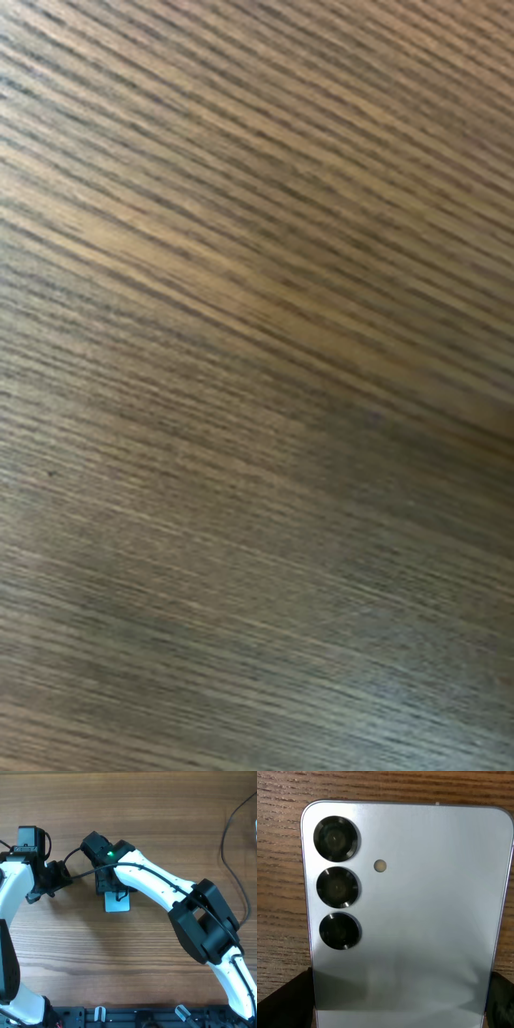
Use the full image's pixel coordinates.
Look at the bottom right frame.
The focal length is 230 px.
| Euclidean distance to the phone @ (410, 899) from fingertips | 0.037 meters |
